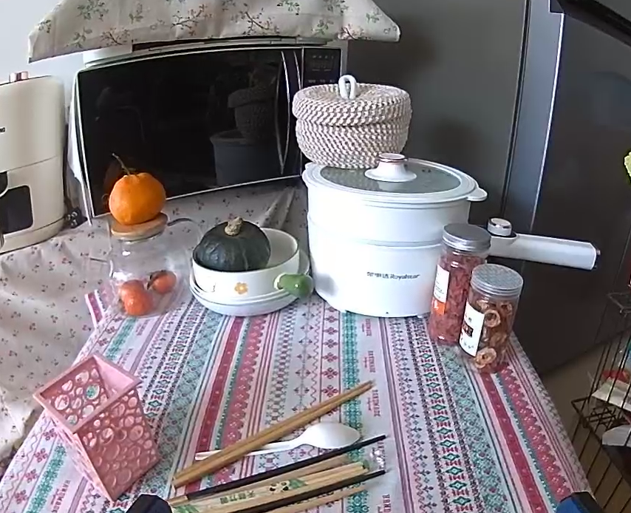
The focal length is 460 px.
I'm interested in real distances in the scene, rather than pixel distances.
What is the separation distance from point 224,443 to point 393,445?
6.47 inches

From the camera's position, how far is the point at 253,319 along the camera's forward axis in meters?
0.606

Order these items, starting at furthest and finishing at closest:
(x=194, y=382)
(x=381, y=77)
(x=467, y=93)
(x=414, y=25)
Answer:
(x=381, y=77) → (x=414, y=25) → (x=467, y=93) → (x=194, y=382)

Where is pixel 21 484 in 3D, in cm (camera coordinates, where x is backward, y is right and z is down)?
(-34.6, -30.6, 20.2)

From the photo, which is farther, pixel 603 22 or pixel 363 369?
pixel 603 22

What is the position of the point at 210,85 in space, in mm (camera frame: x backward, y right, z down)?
(-691, -170, -283)

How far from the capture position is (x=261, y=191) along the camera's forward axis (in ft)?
2.746

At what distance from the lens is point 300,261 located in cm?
63.5

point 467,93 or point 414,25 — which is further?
point 414,25

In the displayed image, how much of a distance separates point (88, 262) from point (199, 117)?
30.6cm

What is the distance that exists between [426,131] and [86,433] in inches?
30.54

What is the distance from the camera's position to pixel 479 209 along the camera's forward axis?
2.485 ft

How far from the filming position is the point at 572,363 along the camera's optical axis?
0.957m

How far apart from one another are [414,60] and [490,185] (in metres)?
0.313

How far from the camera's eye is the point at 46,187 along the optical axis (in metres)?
0.682

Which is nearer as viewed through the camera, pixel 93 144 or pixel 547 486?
pixel 547 486

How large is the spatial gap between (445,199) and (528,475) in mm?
319

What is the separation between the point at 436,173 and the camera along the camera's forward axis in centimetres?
62.6

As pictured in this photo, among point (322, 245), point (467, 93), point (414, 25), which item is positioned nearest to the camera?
point (322, 245)

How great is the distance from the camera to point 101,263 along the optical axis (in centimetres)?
74.1

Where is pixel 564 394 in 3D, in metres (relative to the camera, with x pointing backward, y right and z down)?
(-0.860, 0.549, 0.283)

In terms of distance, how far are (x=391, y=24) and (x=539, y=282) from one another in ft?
1.725

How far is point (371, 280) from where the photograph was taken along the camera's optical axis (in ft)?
1.851
